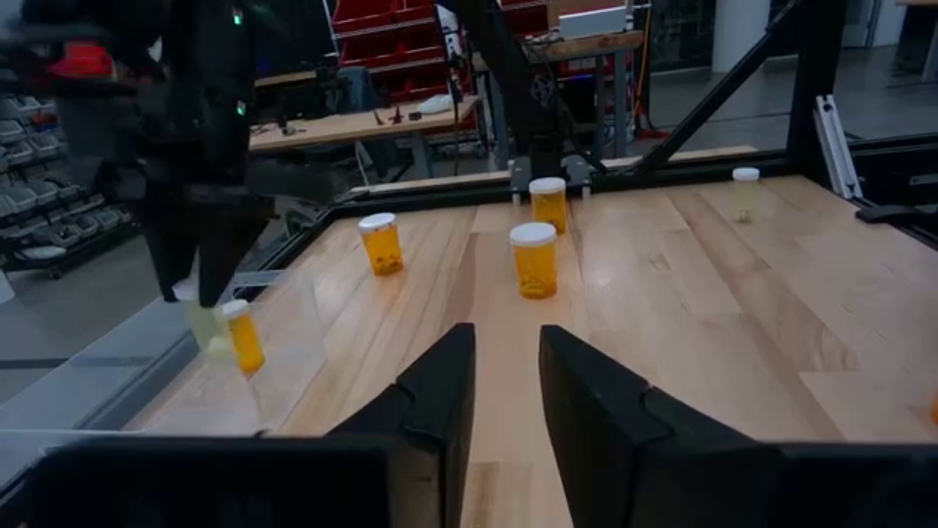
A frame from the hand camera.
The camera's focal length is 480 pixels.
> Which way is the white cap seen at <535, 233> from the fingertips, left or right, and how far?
right by 2.0 inches
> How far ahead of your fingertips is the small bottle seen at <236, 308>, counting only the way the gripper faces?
about 10.7 inches
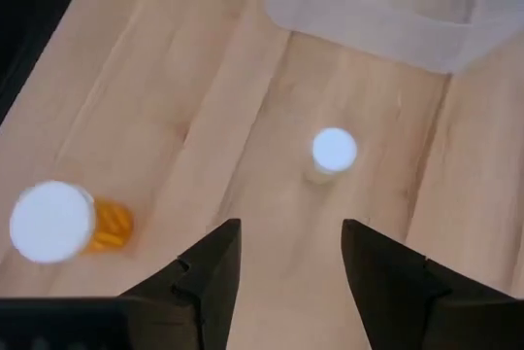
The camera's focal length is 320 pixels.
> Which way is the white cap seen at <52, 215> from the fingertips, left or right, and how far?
left by 5.2 inches
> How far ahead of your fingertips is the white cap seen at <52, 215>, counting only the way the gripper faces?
about 2.4 inches
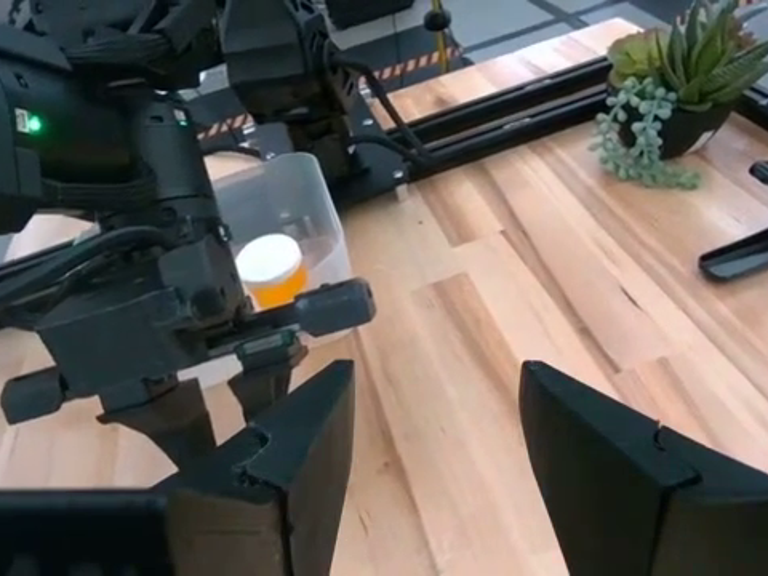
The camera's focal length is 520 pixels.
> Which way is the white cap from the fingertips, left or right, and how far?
left by 3.8 inches
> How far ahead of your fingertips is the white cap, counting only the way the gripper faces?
about 9.3 inches
